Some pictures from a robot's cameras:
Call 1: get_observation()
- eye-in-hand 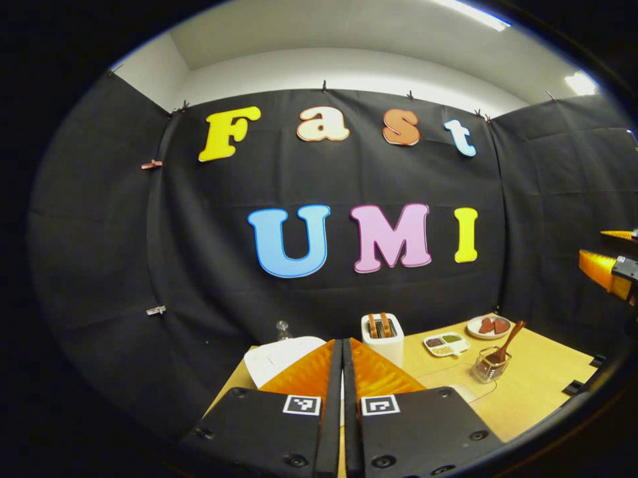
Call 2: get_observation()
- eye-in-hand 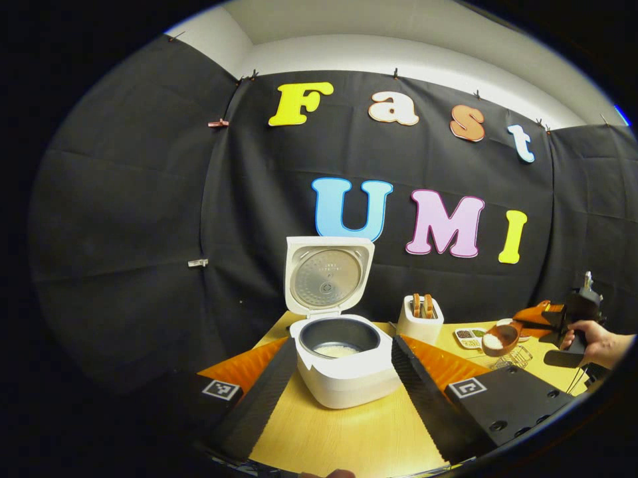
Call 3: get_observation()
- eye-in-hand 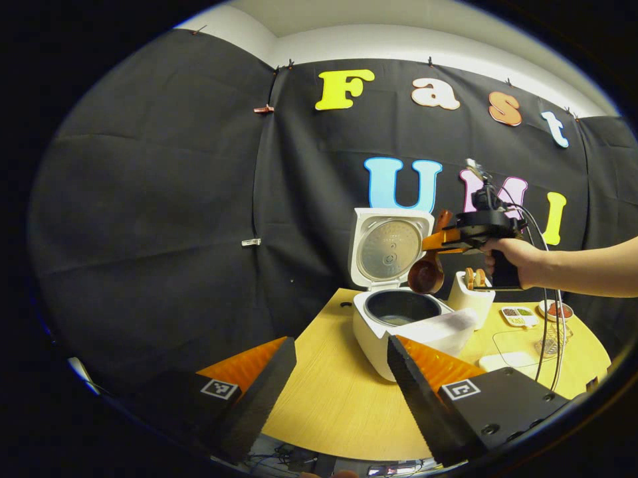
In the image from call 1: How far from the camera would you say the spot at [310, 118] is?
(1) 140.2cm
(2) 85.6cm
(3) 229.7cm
(2) 85.6cm
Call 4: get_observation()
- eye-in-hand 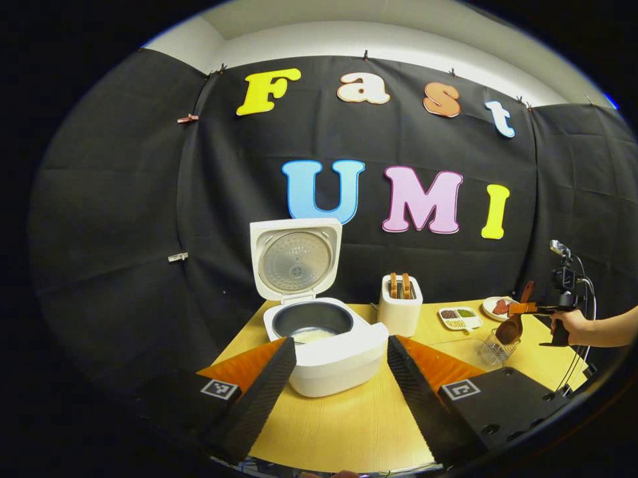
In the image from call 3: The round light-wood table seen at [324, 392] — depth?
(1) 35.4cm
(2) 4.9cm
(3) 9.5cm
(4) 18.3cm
(1) 35.4cm
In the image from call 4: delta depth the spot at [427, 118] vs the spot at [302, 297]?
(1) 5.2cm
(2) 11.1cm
(2) 11.1cm
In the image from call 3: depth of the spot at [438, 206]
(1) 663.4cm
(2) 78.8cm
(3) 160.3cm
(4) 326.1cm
(2) 78.8cm
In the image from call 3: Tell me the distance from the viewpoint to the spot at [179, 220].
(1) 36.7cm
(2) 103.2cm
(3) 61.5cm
(3) 61.5cm
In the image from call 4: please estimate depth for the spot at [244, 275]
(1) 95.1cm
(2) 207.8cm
(1) 95.1cm
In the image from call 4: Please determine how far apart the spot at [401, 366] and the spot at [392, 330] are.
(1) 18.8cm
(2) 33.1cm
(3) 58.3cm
(3) 58.3cm
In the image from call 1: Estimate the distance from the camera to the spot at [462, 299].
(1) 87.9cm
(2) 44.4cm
(1) 87.9cm
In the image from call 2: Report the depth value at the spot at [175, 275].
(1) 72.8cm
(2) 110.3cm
(1) 72.8cm
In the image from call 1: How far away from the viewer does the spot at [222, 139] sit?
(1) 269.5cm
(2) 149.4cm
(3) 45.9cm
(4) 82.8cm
(4) 82.8cm
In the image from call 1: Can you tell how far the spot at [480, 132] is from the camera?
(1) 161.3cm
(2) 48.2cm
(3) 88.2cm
(3) 88.2cm
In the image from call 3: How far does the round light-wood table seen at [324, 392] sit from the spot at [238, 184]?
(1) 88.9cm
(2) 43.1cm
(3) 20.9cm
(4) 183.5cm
(1) 88.9cm
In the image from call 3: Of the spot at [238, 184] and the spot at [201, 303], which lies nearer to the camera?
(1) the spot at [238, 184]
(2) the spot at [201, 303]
(2) the spot at [201, 303]
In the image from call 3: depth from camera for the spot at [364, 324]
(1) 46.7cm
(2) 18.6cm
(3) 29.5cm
(1) 46.7cm
